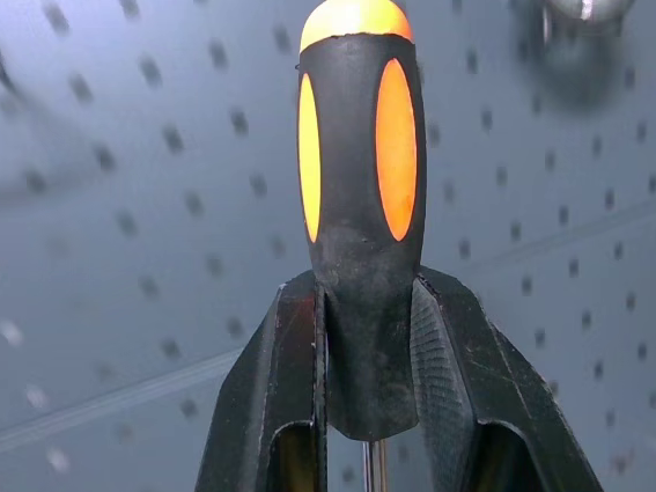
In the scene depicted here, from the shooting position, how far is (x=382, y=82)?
8.2 cm

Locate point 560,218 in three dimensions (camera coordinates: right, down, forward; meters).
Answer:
(0.104, -0.012, 0.204)

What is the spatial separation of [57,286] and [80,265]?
0.011 m

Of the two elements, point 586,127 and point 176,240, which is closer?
point 176,240

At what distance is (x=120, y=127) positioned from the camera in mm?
165

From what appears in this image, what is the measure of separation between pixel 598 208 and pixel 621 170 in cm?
2.1

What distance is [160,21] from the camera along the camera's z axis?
6.50 inches

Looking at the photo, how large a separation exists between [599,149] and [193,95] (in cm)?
17.7

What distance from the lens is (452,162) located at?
0.191m

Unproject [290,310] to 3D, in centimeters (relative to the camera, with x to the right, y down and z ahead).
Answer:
(-0.7, 1.2, 8.2)

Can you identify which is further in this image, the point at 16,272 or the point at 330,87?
the point at 16,272

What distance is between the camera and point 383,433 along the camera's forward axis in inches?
3.68

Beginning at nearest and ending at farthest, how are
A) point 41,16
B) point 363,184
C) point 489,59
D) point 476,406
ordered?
point 476,406 < point 363,184 < point 41,16 < point 489,59

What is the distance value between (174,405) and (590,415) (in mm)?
188

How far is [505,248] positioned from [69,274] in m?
0.175

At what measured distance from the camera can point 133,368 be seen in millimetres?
173

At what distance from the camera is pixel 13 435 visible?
6.58 inches

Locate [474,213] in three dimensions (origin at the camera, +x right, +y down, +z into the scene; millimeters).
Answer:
(62, -14, 195)

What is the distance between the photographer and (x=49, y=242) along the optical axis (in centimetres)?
16.3

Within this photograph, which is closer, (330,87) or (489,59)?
(330,87)

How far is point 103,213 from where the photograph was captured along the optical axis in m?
0.166

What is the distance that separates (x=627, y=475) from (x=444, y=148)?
0.600 ft

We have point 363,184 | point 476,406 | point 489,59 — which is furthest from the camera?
point 489,59
